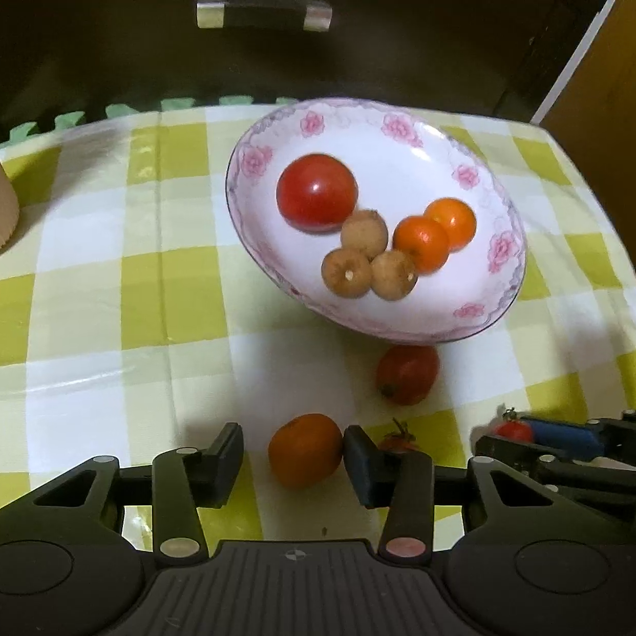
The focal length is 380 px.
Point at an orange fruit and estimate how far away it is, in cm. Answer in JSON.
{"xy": [305, 449], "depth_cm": 13.9}
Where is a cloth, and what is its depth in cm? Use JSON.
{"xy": [126, 326], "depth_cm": 18.2}
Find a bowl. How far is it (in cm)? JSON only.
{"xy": [405, 163], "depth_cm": 23.9}
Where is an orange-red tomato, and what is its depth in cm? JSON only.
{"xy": [450, 213], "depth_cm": 19.7}
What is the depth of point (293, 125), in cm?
21.7
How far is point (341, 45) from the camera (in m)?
0.22
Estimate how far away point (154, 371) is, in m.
0.18
